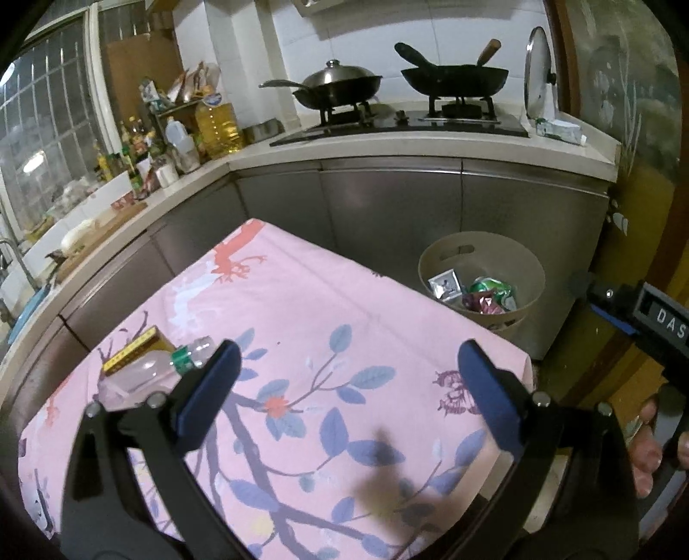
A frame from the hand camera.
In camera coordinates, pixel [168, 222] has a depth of 681 mm.
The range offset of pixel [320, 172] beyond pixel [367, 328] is 379 mm.
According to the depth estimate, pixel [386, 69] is 852 mm from the camera.
